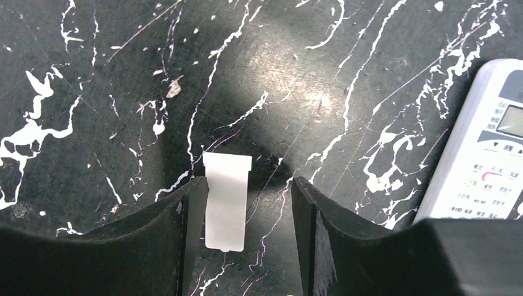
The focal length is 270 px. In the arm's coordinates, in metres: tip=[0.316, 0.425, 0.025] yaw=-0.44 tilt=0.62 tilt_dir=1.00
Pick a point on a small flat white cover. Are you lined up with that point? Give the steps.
Small flat white cover: at (226, 206)
Going straight down, the gripper lands at: (247, 179)
Offset right in the picture ~ -0.012 m
Offset up in the picture ~ -0.017 m
Picture right, in the arm's axes = (cos(yaw), sin(yaw)) = (cos(-0.44), sin(-0.44)) = (0.905, -0.426)
Picture up, in the arm's axes = (-sin(yaw), cos(yaw)) = (0.426, 0.905)
Move = offset right * picture right + offset up * picture up = -0.012 * (0.905, -0.426) + (-0.017) * (0.426, 0.905) = (-0.018, -0.010) m
Target = tip + move = (0.316, 0.425) + (-0.018, -0.010) = (0.298, 0.415) m
Distance to move = sqrt((-0.018)**2 + (-0.010)**2) = 0.021 m
Lined up (within 0.02 m)? 0.021 >= 0.02, so no
